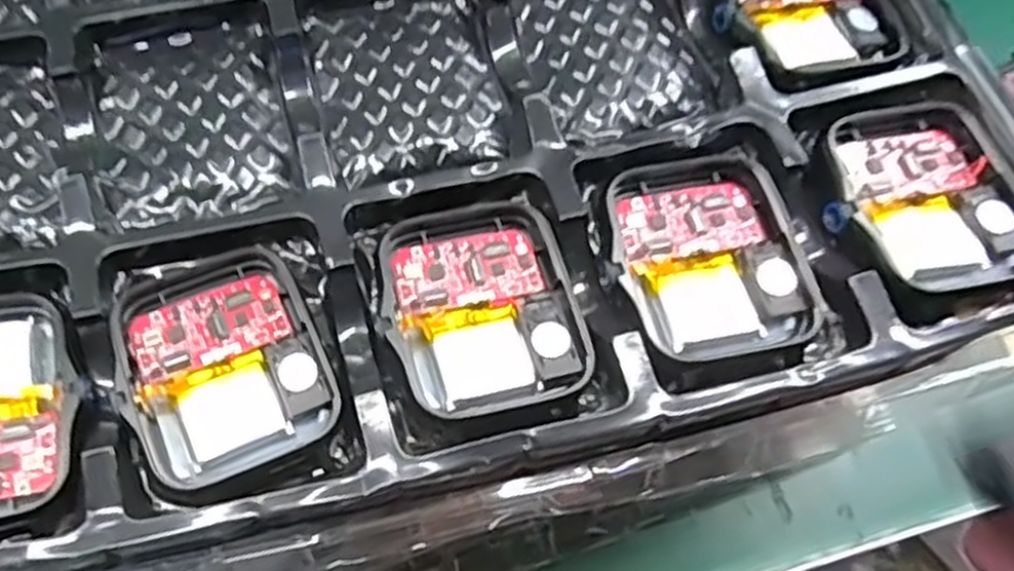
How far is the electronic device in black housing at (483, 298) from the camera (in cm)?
16.2
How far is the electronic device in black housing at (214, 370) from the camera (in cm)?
15.6
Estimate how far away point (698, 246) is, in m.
0.162
